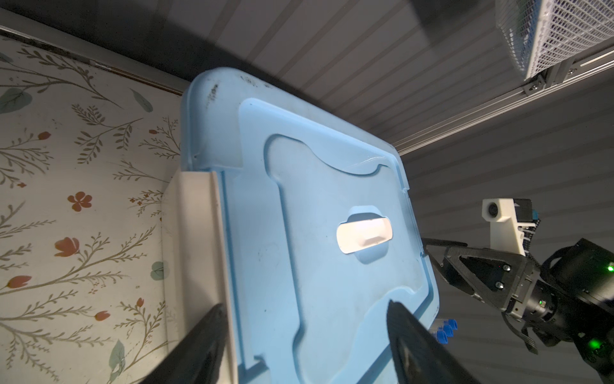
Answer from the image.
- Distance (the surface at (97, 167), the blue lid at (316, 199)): 9.0 inches.
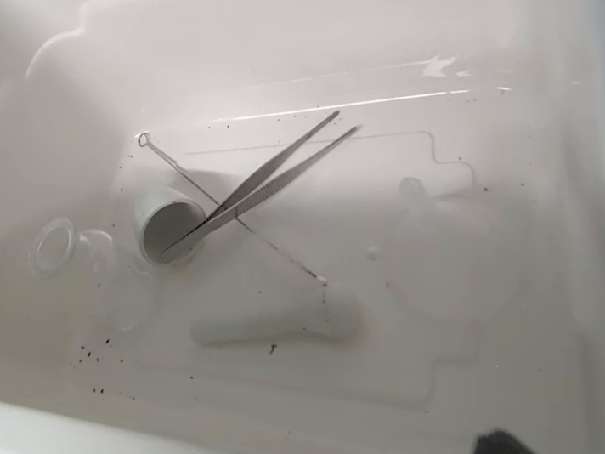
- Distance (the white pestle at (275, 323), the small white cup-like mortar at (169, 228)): 3.2 inches.
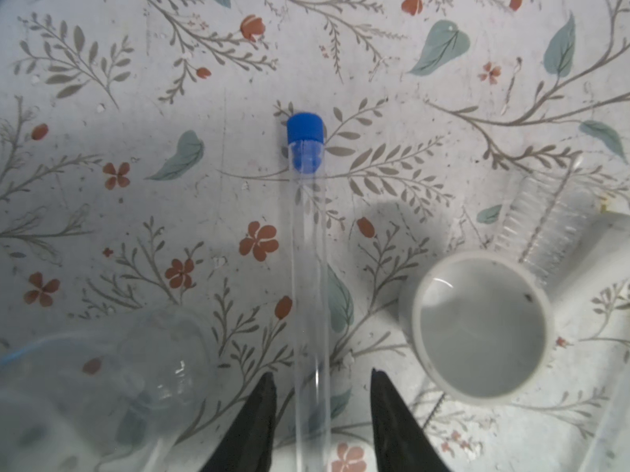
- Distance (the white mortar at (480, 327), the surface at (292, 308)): 2.9 inches.
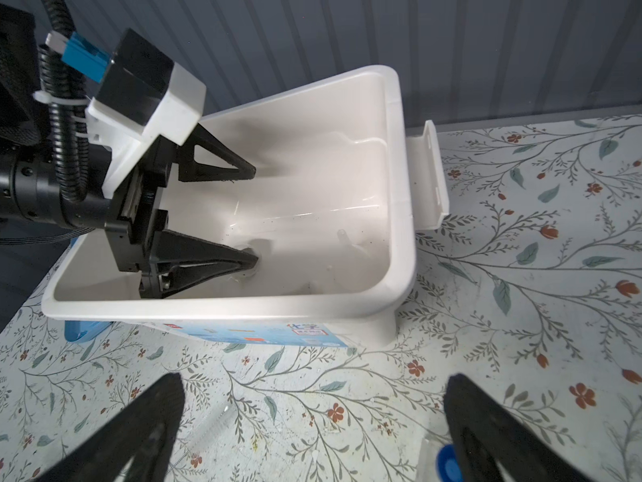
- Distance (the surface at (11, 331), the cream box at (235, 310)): 26.2 inches.
